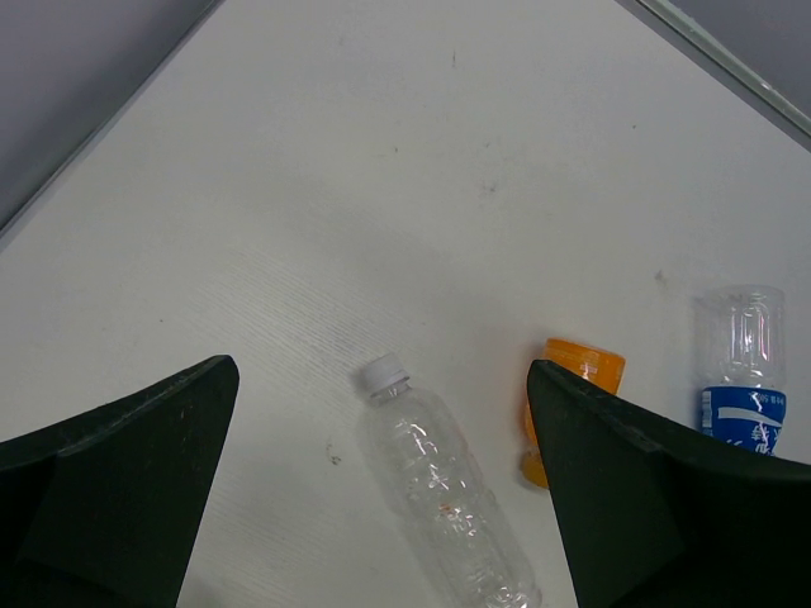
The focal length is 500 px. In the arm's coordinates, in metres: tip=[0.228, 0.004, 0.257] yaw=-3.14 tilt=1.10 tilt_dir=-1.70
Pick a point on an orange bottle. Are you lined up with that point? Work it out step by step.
Orange bottle: at (598, 366)
Spot straight below the gripper: (313, 395)
Gap right in the image ~ 0.205 m
Gap up in the image ~ 0.023 m
Image right, in the arm's axes = (cos(yaw), sin(yaw)) = (cos(-3.14), sin(-3.14)) = (-1.000, -0.002)
Image up, in the arm's axes = (-sin(yaw), cos(yaw)) = (0.002, -1.000)
Move = gap right * image right + gap up * image up = 0.205 * (-1.000, -0.002) + 0.023 * (0.002, -1.000) = (-0.205, -0.023) m
New position = tip + move = (0.228, 0.004) + (-0.205, -0.023) = (0.023, -0.019) m
Distance to move = sqrt((-0.205)**2 + (-0.023)**2) = 0.206 m
Lined up (within 0.02 m)? 0.206 >= 0.02, so no
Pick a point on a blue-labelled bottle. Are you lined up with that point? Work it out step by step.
Blue-labelled bottle: at (741, 355)
Spot straight below the gripper: (313, 395)
Gap right in the image ~ 0.372 m
Gap up in the image ~ 0.039 m
Image right, in the arm's axes = (cos(yaw), sin(yaw)) = (cos(-3.14), sin(-3.14)) = (-1.000, -0.002)
Image up, in the arm's axes = (-sin(yaw), cos(yaw)) = (0.002, -1.000)
Move = gap right * image right + gap up * image up = 0.372 * (-1.000, -0.002) + 0.039 * (0.002, -1.000) = (-0.372, -0.040) m
New position = tip + move = (0.228, 0.004) + (-0.372, -0.040) = (-0.144, -0.036) m
Distance to move = sqrt((-0.372)**2 + (-0.040)**2) = 0.374 m
Lined up (within 0.02 m)? 0.374 >= 0.02, so no
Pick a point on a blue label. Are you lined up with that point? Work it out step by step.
Blue label: at (741, 417)
Spot straight below the gripper: (313, 395)
Gap right in the image ~ 0.356 m
Gap up in the image ~ -0.015 m
Image right, in the arm's axes = (cos(yaw), sin(yaw)) = (cos(-3.14), sin(-3.14)) = (-1.000, -0.002)
Image up, in the arm's axes = (-sin(yaw), cos(yaw)) = (0.002, -1.000)
Move = gap right * image right + gap up * image up = 0.356 * (-1.000, -0.002) + (-0.015) * (0.002, -1.000) = (-0.356, 0.014) m
New position = tip + move = (0.228, 0.004) + (-0.356, 0.014) = (-0.128, 0.018) m
Distance to move = sqrt((-0.356)**2 + 0.014**2) = 0.356 m
Lined up (within 0.02 m)? 0.356 >= 0.02, so no
